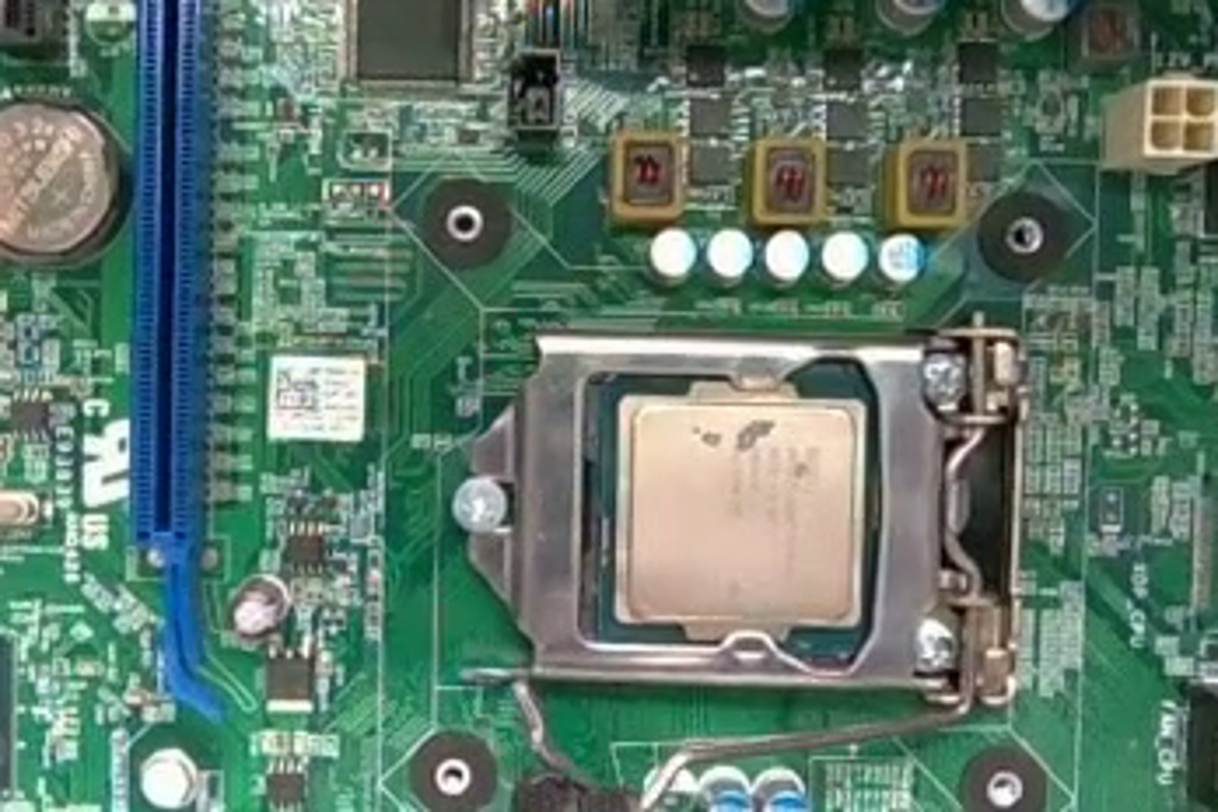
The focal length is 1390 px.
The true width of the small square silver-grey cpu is 0.032 m.
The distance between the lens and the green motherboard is 0.187 m.
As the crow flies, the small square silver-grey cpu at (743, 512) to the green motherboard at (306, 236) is 0.069 m.
